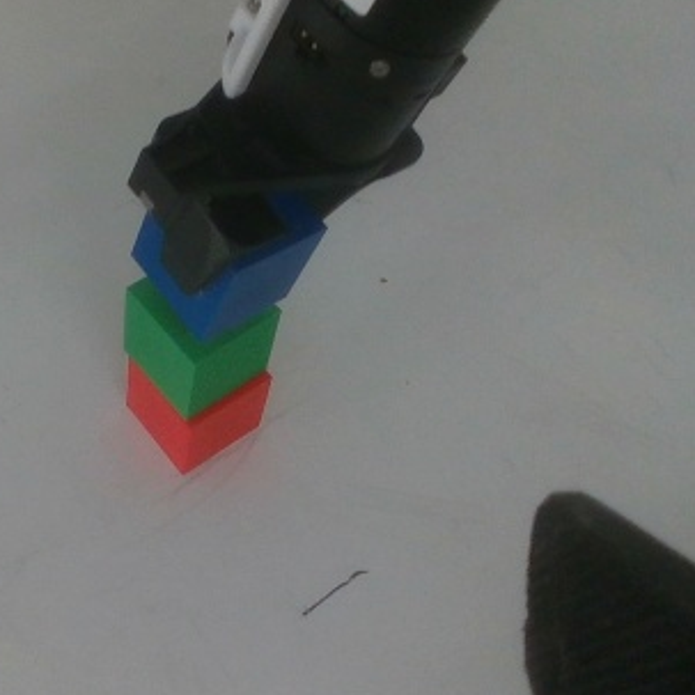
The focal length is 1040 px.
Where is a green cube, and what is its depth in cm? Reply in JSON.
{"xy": [198, 370], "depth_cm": 44.8}
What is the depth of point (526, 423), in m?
0.554
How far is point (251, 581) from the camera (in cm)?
49.8
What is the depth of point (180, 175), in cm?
34.9
